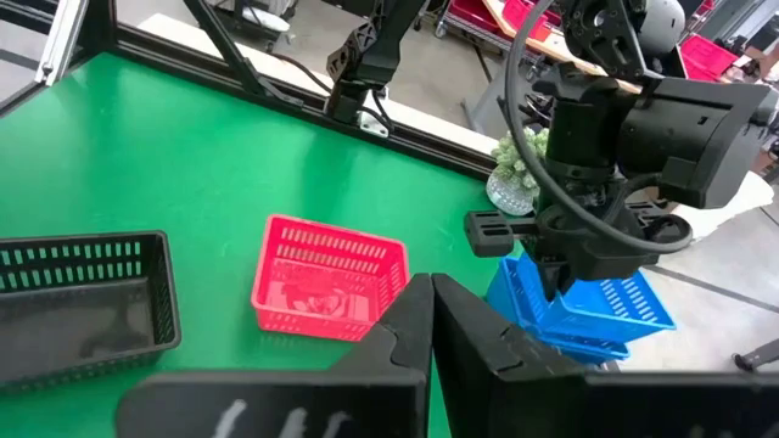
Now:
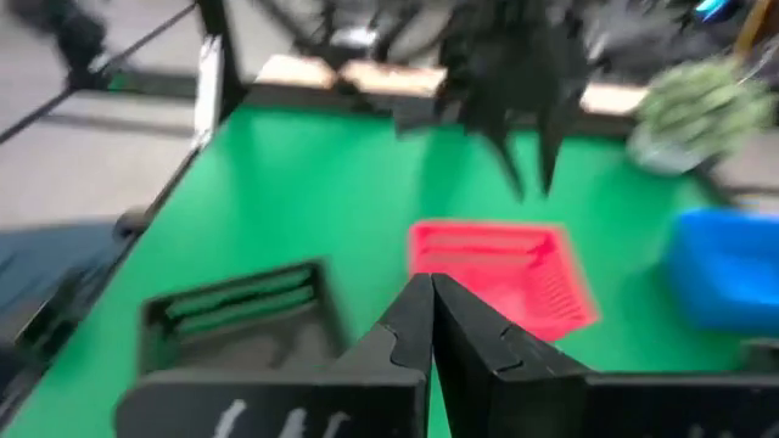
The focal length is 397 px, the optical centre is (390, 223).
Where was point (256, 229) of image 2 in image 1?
[95, 190]
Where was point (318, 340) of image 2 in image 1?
[143, 318]
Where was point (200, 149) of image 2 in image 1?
[43, 84]
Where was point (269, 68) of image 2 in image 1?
[152, 24]
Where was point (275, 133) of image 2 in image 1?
[146, 92]
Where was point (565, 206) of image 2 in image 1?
[423, 225]
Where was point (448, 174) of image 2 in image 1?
[323, 175]
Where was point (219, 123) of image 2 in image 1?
[74, 63]
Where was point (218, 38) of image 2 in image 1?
out of view
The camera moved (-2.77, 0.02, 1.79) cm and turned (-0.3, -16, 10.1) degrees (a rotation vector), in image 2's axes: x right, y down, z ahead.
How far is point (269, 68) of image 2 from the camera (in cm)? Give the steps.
In image 1: (152, 24)
Lens distortion: small
With the camera's turn undone = (152, 24) rotated by (0.3, 16, -10.1) degrees = (257, 76)
Parallax in x = 257 - 269 = -12 px
Pixels from centre = 257 - 390 = -133 px
Depth = (focal length × move right - pixels from centre × move ahead) / parallax = (397 × (-2.77) - (-133) × 1.79) / (-12) = (-1099.69 - (-238.07)) / (-12) = -861.62 / (-12) = 71.8 cm
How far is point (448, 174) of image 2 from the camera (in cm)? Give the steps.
In image 1: (323, 175)
Lens distortion: small
With the camera's turn undone = (323, 175) rotated by (0.3, 16, -10.1) degrees = (427, 176)
Parallax in x = 427 - 448 = -21 px
Pixels from centre = 427 - 390 = 37 px
Depth = (focal length × move right - pixels from centre × move ahead) / parallax = (397 × (-2.77) - 37 × 1.79) / (-21) = (-1099.69 - 66.23) / (-21) = -1165.92 / (-21) = 55.5 cm
